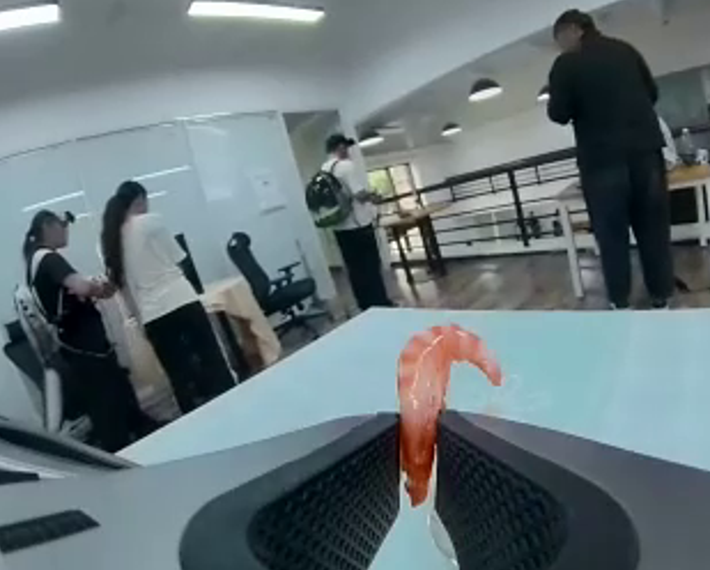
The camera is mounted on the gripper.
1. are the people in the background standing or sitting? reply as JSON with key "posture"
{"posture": "standing"}
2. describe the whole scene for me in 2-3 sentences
A gripper with dark textured fingers holds a curled orange-red shrimp above a pale blue tabletop. Behind it is an indoor room with four people standing around, a black office chair, more tables and a dark railing. Ceiling lights are on and a glass-like partition runs along the left side.
3. how far between the orange shrimp at (428, 398) and point (168, 396)
Answer in metres.
3.19 m
